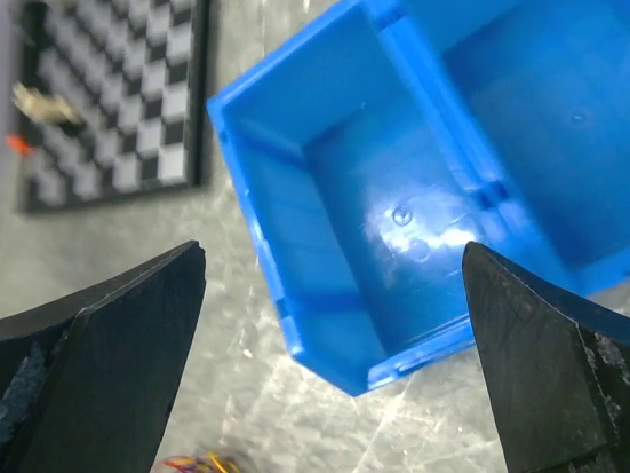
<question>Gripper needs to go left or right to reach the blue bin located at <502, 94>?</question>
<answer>right</answer>
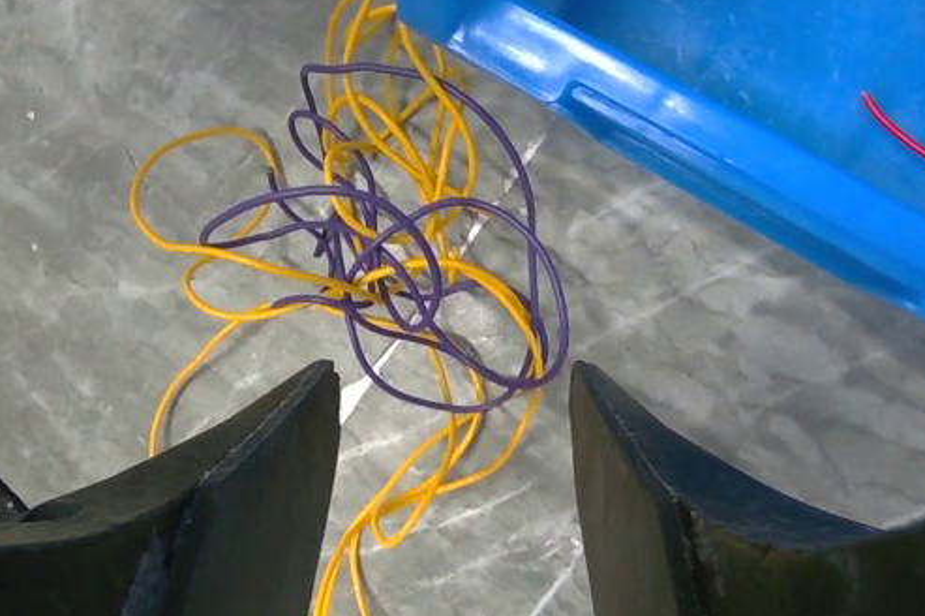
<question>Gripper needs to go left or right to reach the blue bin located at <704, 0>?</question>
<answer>right</answer>
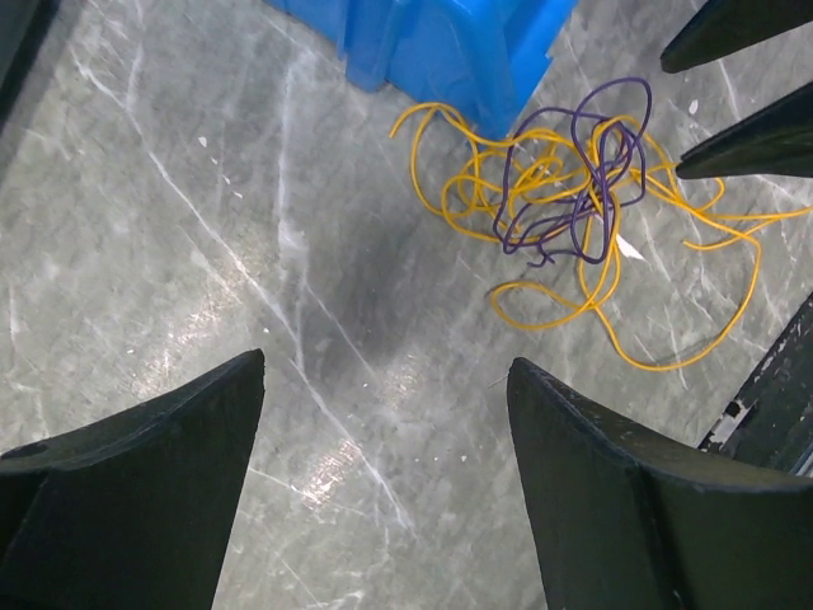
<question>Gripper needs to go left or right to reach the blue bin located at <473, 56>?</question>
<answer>right</answer>
